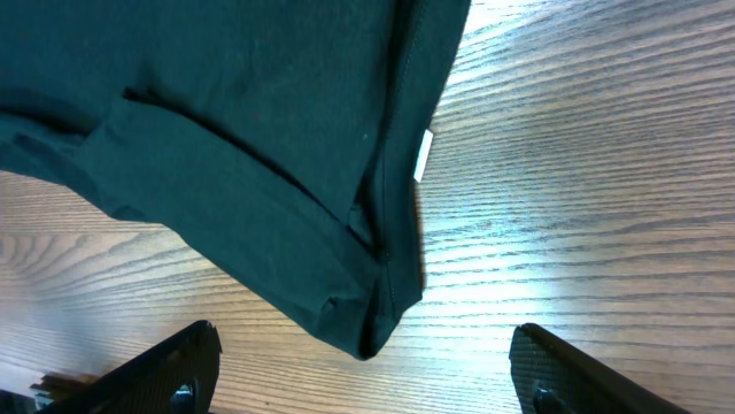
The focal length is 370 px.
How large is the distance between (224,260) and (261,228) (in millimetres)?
42

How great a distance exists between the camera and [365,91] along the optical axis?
181 mm

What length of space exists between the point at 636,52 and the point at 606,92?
17 millimetres

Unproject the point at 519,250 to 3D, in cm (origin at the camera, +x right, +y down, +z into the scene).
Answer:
(8.0, 2.3, 19.1)

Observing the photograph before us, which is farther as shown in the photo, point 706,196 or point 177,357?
point 706,196

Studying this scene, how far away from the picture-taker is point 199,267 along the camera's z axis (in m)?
0.287

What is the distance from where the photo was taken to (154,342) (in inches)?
14.04

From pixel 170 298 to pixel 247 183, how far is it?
0.167 meters

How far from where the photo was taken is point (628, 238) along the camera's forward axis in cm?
17.0

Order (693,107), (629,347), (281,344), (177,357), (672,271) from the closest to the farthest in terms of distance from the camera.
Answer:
1. (177,357)
2. (693,107)
3. (672,271)
4. (629,347)
5. (281,344)

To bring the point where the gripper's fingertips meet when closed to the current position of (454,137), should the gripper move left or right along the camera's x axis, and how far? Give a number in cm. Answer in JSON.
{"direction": "right", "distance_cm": 4.4}

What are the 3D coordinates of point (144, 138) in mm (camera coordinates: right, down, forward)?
(-137, -42, 230)

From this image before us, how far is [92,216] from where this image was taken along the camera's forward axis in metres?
0.310

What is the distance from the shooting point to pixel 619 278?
179 mm

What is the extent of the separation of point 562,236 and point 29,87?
0.351 meters

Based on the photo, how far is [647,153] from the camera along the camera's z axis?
155 millimetres

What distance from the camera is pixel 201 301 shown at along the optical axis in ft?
0.995

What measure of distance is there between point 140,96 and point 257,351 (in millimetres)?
207

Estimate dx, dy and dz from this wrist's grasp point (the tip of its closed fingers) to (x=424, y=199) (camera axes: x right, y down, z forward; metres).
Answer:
(0.032, -0.038, 0.104)

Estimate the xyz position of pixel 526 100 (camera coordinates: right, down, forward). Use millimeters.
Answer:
(71, -46, 163)

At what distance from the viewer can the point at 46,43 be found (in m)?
0.239

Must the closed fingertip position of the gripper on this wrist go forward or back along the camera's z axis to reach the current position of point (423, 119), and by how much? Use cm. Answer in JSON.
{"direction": "forward", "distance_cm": 8.5}

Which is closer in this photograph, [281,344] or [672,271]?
[672,271]

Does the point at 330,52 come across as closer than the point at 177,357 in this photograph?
No

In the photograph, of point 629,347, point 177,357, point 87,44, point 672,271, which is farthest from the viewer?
point 87,44

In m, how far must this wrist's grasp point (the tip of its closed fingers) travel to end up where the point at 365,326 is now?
0.134

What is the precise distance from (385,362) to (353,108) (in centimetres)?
17.3
